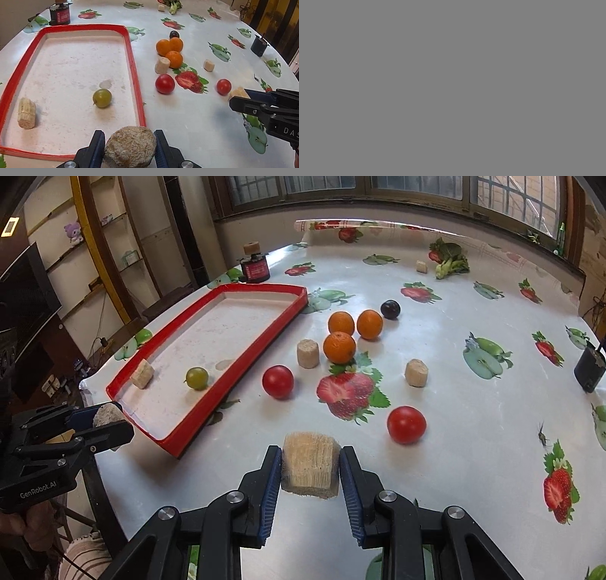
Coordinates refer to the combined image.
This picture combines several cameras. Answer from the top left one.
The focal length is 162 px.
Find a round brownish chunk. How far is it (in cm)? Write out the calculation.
Pixel: (130, 150)
Opposite edges: (104, 149), (154, 152)
Size in the image = √((154 - 104)² + (152 - 149)²) = 50 px
Real size ≈ 3.2 cm
Depth = focal length × real size / size in the image = 162 × 3.2 / 50 = 10.4 cm
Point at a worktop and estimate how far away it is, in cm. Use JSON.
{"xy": [188, 131], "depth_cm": 22.0}
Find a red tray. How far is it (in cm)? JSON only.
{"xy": [133, 68], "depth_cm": 26.0}
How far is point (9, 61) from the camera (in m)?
0.270
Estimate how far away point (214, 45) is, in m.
0.413
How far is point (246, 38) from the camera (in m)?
0.529
